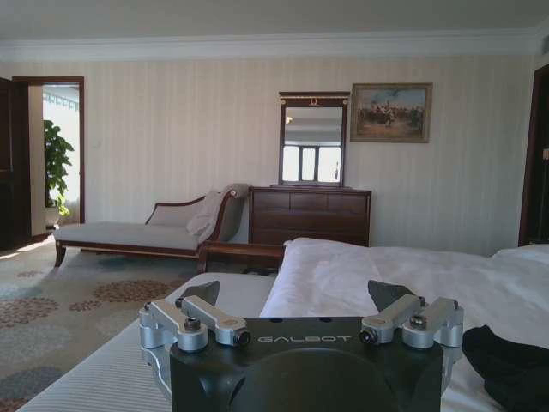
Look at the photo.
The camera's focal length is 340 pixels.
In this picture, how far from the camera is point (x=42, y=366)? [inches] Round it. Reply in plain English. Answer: Relative to the camera, point (x=42, y=366) sits at a depth of 64 inches.
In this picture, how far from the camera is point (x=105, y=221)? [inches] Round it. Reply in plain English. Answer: Relative to the camera, point (x=105, y=221) sits at a depth of 157 inches.
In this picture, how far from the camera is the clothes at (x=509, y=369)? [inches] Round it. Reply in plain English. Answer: Relative to the camera, the clothes at (x=509, y=369) sits at a depth of 17 inches.
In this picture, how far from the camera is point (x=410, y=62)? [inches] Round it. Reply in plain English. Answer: Relative to the camera, point (x=410, y=62) sits at a depth of 135 inches.
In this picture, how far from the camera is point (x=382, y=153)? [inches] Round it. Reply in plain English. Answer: Relative to the camera, point (x=382, y=153) sits at a depth of 139 inches.
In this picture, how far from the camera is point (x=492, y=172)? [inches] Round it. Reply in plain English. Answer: Relative to the camera, point (x=492, y=172) sits at a depth of 134 inches.
